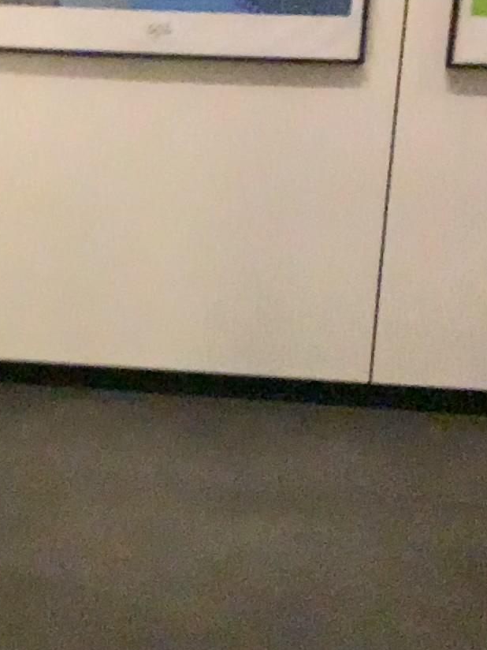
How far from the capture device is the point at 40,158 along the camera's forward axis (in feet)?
9.48

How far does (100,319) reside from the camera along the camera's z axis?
3039mm

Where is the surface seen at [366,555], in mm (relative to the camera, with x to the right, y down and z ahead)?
(237, 449, 2473)

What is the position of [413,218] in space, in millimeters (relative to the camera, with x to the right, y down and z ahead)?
(385, -242, 2888)

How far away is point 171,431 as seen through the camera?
9.51ft

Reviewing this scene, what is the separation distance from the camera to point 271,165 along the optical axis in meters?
2.86

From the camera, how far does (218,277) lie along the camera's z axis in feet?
9.77

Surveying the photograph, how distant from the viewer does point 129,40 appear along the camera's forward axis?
274 cm

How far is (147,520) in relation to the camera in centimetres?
256

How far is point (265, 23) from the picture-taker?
270 cm

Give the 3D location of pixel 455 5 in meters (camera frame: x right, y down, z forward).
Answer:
(0.45, -0.68, 2.70)

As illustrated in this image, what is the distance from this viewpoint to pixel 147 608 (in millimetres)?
2285
